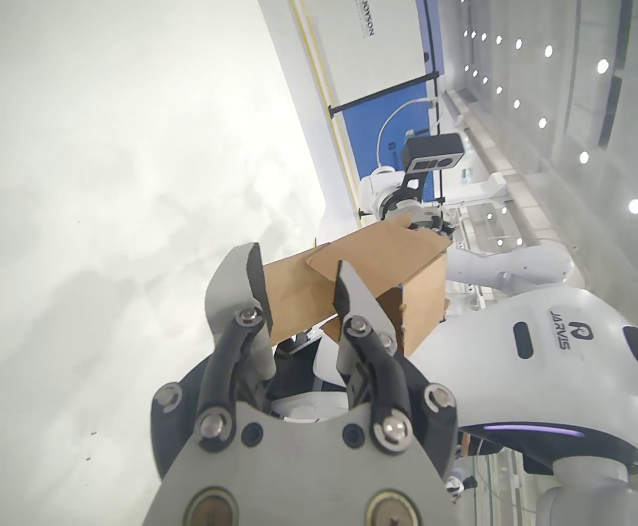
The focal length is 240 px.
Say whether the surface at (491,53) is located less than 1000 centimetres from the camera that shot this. Yes.
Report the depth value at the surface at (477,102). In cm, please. Somewhere near 560.8 centimetres.
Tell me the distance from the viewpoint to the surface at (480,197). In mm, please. 5409 millimetres.
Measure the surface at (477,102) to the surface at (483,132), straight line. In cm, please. Roughly 79.6 centimetres.
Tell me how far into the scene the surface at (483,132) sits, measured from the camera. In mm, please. Maybe 5568 millimetres.
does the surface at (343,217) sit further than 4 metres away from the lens No.
